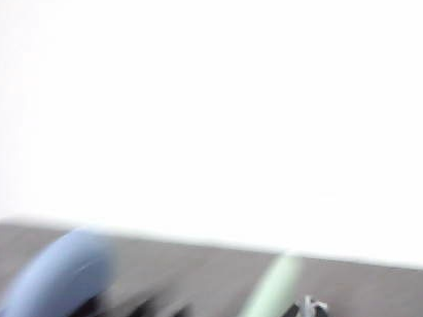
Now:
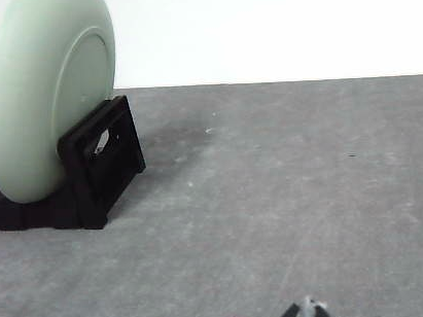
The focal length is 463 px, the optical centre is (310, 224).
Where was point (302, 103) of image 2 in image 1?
out of view
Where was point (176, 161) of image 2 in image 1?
out of view
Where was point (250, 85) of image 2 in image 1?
[386, 263]
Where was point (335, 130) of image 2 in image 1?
out of view
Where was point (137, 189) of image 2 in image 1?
out of view
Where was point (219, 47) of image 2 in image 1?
[366, 232]
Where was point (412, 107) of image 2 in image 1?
out of view
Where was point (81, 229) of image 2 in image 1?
out of view
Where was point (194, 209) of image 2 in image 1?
out of view
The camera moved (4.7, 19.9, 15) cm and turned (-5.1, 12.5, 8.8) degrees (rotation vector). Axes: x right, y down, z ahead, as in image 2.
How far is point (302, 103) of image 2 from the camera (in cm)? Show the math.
Match in image 1: out of view, so can't triangulate
Depth by eye ≈ 62.9 cm
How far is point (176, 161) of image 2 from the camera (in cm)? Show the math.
Match in image 1: out of view, so can't triangulate
Depth by eye ≈ 49.6 cm
